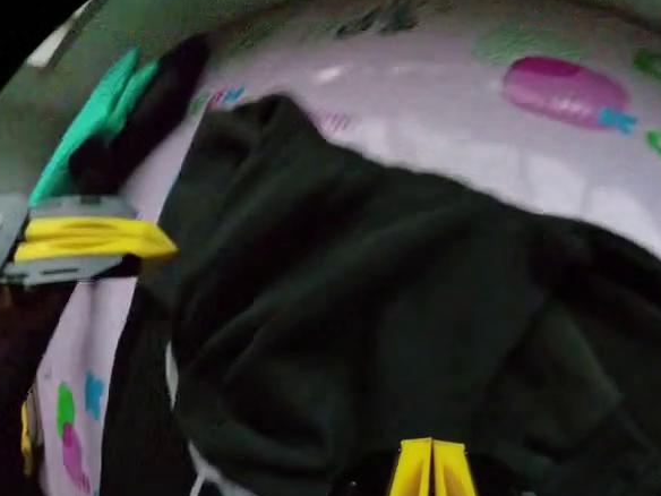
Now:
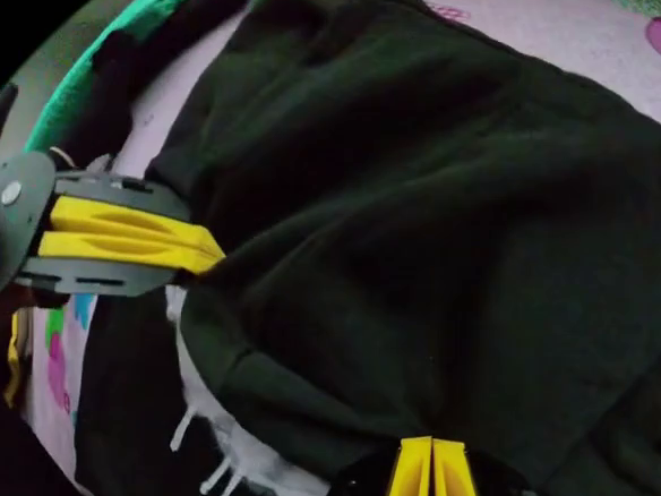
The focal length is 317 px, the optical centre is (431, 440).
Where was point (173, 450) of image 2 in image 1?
out of view
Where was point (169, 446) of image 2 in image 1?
out of view
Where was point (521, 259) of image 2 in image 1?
[392, 342]
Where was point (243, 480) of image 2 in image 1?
out of view
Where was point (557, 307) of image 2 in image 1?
[419, 368]
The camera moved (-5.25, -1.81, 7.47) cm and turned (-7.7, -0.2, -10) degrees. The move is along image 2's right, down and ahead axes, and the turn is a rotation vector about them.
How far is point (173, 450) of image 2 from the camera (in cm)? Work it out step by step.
In image 1: out of view, so can't triangulate
Estimated depth ≈ 24.2 cm
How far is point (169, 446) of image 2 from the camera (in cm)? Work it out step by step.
In image 1: out of view, so can't triangulate
Estimated depth ≈ 24.3 cm
